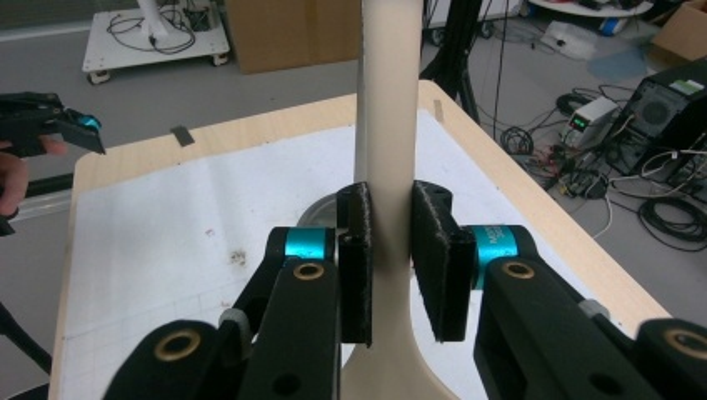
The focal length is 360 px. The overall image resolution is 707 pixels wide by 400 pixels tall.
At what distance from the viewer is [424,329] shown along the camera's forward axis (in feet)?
1.154

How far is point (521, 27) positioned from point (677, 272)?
6.018ft

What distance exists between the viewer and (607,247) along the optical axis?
1.235 metres

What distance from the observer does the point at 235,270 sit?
15.28 inches

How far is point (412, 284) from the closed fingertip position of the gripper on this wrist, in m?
0.287

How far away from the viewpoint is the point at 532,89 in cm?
189.3

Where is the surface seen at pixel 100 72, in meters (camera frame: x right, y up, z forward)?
(-1.206, 0.607, 1.718)

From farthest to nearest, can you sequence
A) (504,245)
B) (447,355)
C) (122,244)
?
(122,244), (447,355), (504,245)

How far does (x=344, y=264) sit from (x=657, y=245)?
158.4 cm

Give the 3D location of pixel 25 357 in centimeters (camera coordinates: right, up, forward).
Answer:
(-86.0, -41.6, 94.8)

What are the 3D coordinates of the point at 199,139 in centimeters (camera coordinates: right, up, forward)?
(-23.7, 9.3, 55.6)

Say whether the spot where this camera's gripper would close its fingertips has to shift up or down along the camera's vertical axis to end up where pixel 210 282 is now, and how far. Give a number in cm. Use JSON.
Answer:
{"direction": "down", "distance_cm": 8.1}

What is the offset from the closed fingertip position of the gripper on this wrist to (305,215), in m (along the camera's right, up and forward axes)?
(-0.066, -0.013, 0.325)

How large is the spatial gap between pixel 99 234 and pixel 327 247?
442 millimetres

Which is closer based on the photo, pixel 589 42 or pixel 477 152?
pixel 477 152

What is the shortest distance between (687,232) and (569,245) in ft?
4.035

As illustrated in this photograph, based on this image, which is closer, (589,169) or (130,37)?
(589,169)

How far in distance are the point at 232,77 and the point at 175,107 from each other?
333mm

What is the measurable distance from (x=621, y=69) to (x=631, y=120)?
95.3 centimetres

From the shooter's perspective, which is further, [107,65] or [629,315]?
[107,65]

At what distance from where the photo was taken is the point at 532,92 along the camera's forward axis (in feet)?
6.134

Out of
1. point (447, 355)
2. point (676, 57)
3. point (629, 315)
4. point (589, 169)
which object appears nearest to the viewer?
point (447, 355)

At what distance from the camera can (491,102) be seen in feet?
5.913

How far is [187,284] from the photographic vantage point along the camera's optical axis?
376mm

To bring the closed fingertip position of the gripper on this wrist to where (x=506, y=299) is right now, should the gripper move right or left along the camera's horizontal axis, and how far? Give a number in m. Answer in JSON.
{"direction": "right", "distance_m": 0.017}

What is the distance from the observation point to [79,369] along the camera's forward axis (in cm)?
31.9

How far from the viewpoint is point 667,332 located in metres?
0.054
